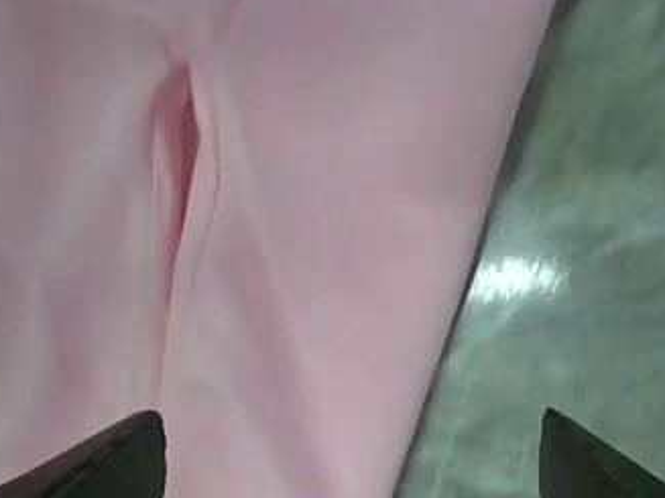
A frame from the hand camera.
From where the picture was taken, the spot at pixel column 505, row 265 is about 208 mm away.
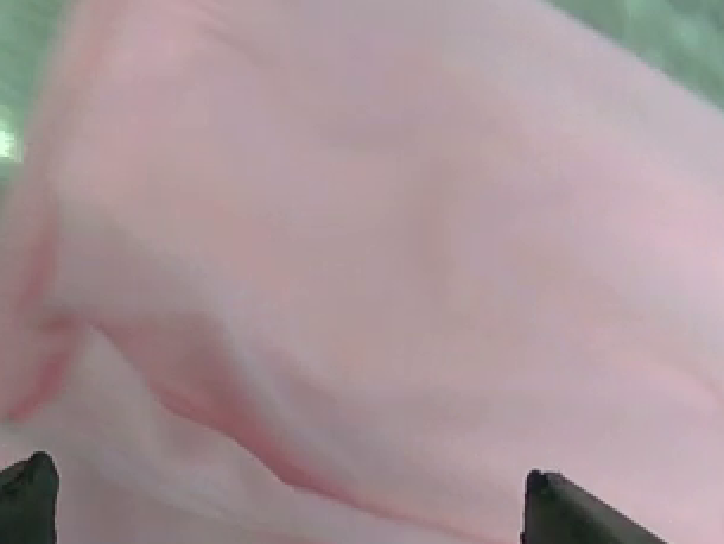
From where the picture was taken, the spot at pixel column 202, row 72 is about 225 mm away.
